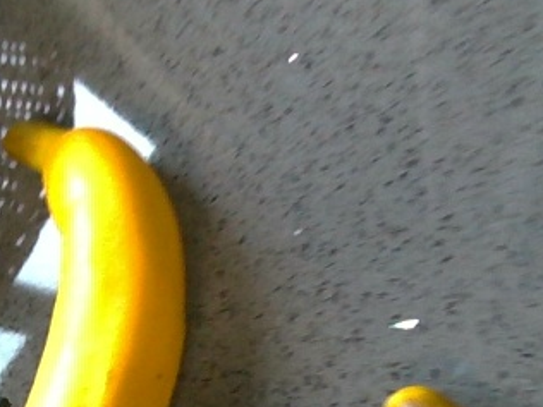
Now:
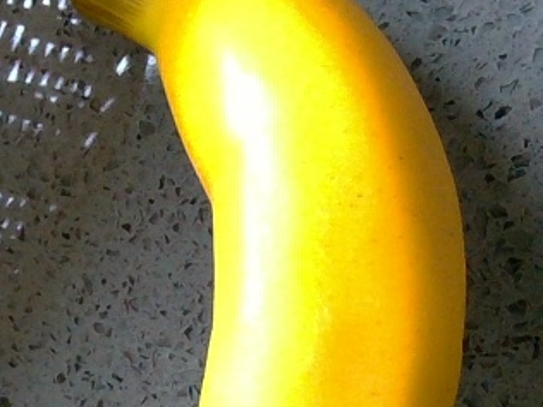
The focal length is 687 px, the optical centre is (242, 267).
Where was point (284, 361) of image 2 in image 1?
[81, 302]
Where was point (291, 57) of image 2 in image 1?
[94, 172]
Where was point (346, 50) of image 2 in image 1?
[118, 168]
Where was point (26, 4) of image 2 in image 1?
out of view
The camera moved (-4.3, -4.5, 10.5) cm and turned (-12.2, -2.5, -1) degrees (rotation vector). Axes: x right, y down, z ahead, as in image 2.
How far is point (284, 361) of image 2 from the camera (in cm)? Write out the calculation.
In image 1: (81, 302)
Lens distortion: small
Without the rotation = (81, 302) rotated by (12.2, 2.5, 1) degrees = (111, 152)
Parallax in y = 152 - 361 = -209 px
Pixels from centre = 152 - 267 = -115 px
Depth = (focal length * move down - pixels from centre * move ahead) / parallax = (687 * (-4.5) - (-115) * 10.5) / (-209) = (-3091.5 - (-1207.5)) / (-209) = -1884 / (-209) = 9.0 cm
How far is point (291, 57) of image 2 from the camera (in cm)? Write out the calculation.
In image 1: (94, 172)
Lens distortion: small
Without the rotation = (94, 172) rotated by (12.2, 2.5, 1) degrees = (121, 15)
Parallax in x = 121 - 291 = -170 px
Pixels from centre = 121 - 242 = -121 px
Depth = (focal length * move right - pixels from centre * move ahead) / parallax = (687 * (-4.3) - (-121) * 10.5) / (-170) = (-2954.1 - (-1270.5)) / (-170) = -1683.6 / (-170) = 9.9 cm
